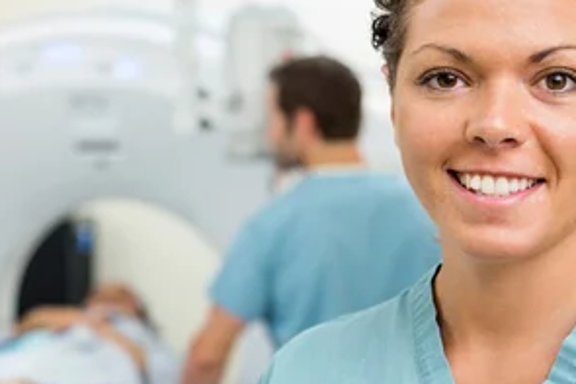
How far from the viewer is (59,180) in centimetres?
226

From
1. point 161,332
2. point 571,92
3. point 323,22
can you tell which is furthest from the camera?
point 161,332

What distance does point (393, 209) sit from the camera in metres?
1.43

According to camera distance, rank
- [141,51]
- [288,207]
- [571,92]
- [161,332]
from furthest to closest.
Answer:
[161,332]
[141,51]
[288,207]
[571,92]

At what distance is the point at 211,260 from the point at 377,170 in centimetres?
178

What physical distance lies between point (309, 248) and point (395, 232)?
166 millimetres

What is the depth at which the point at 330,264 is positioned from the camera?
4.91ft

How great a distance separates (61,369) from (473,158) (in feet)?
4.77

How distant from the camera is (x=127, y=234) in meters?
3.26

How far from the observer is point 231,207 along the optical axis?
2.15 meters

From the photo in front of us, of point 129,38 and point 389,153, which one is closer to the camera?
point 389,153

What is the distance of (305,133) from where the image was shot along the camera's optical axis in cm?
162

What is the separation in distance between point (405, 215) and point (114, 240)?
6.51 ft

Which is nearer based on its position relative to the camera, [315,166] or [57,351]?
[315,166]

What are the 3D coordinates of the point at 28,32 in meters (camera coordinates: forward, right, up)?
(2.25, -0.51, 0.31)

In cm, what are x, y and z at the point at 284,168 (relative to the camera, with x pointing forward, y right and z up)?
(174, -1, 3)

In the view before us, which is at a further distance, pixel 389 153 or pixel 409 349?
pixel 389 153

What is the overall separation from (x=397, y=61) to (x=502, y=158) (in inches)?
4.6

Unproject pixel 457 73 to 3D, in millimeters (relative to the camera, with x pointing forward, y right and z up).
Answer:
(742, 108, 75)

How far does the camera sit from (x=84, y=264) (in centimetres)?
325

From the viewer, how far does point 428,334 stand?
2.75ft

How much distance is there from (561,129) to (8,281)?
1.88 m

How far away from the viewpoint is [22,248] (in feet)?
7.75
